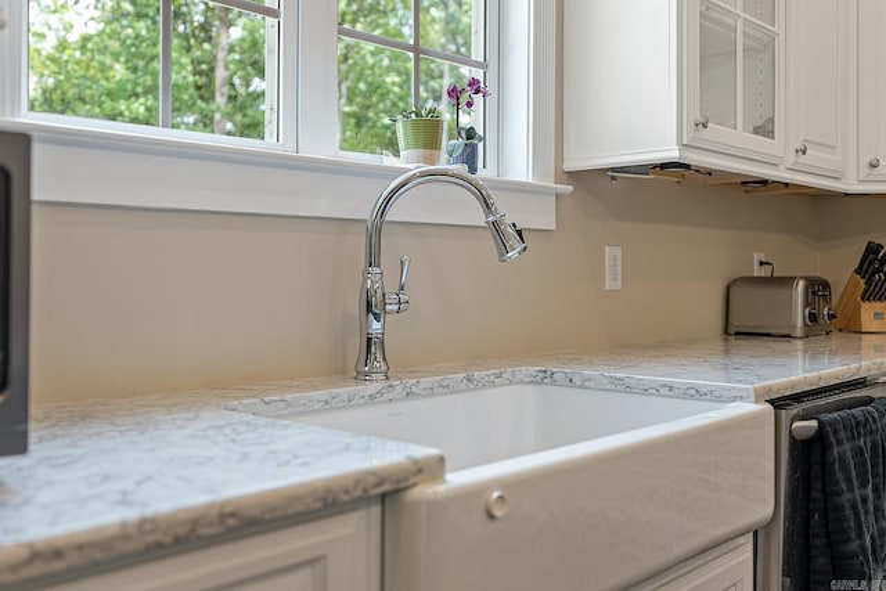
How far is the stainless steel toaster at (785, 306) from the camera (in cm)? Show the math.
Edge pixels: (725, 308), (832, 308)
Actual span ≈ 30.6 cm
Span in pixels = 832 − 725 = 107 px
Focal length ≈ 850 px
Distance from the camera = focal length × actual span / span in pixels = 850 × 30.6 / 107 = 243.1 cm
